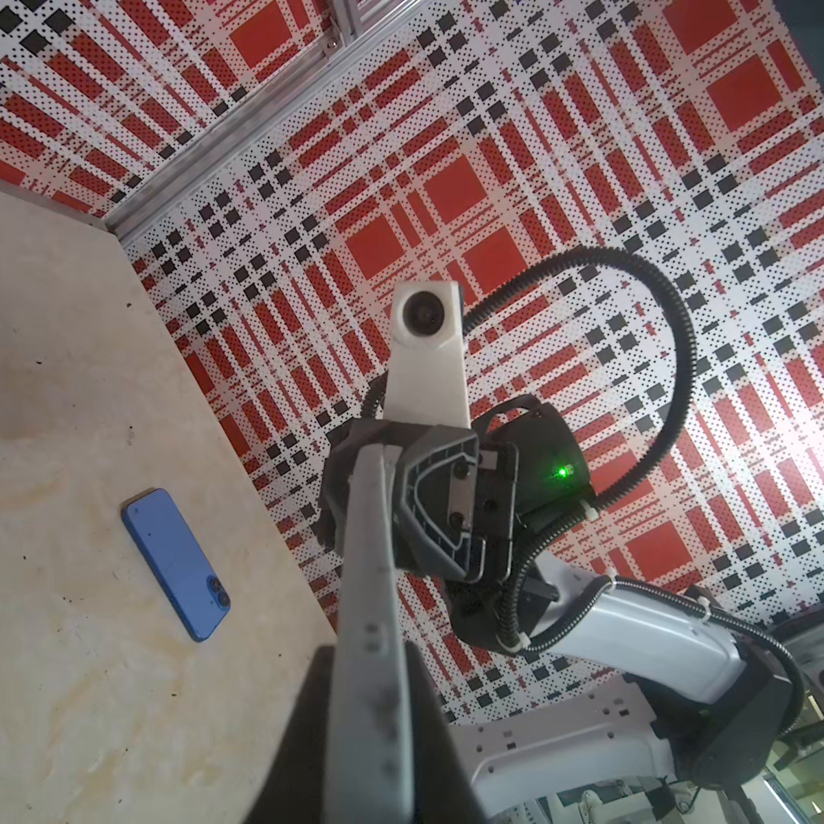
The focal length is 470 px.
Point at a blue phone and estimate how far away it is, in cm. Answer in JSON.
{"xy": [176, 564], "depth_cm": 47.0}
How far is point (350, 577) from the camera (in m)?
0.089
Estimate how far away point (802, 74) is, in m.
0.603
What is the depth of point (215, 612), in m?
0.485
